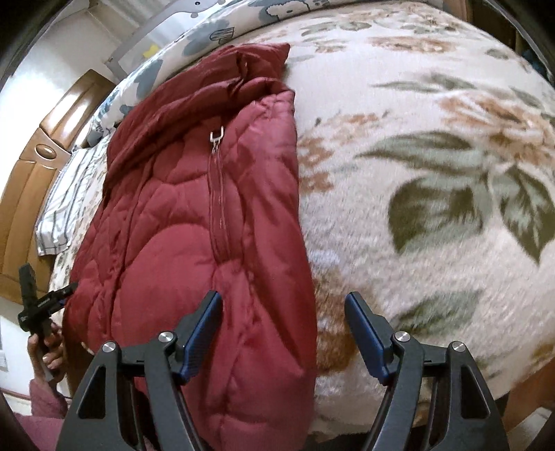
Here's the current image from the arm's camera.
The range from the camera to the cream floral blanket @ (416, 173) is 12.9 cm.
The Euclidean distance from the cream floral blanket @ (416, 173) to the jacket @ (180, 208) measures 19.9 cm.
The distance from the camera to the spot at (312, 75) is 24.8 cm.
